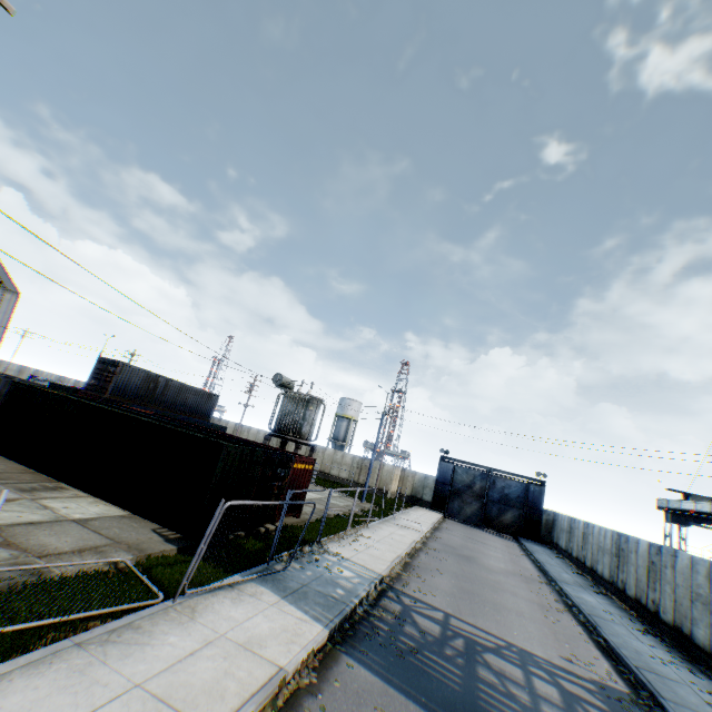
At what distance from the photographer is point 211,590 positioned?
8.29 m

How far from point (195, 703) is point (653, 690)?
1156 cm

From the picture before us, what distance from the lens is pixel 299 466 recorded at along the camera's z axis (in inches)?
683

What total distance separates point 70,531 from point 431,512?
112 feet

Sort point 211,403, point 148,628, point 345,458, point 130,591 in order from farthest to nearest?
point 345,458, point 211,403, point 130,591, point 148,628

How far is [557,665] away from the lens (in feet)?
31.8

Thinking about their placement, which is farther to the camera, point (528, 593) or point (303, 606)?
point (528, 593)

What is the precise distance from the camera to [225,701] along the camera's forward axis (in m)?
5.14

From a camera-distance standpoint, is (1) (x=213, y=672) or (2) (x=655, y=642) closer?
(1) (x=213, y=672)

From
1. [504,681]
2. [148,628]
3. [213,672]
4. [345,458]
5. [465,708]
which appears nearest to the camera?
[213,672]

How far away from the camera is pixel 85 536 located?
9312mm

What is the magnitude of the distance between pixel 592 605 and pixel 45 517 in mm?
21732

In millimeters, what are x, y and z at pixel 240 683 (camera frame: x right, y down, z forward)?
(-1803, 5130, 5574)

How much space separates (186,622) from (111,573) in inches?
110

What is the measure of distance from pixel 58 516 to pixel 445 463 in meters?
37.2

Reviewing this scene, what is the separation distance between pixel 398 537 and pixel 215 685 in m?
16.1

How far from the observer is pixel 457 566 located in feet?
58.4

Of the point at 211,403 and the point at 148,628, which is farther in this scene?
the point at 211,403

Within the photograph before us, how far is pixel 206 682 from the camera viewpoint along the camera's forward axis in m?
5.41

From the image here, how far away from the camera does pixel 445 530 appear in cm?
2909

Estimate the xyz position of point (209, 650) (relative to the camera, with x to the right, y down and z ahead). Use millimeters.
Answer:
(-2533, 5095, 6164)

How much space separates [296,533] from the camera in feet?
50.1

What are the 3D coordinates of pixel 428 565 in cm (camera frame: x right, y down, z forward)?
(338, 973, 1652)
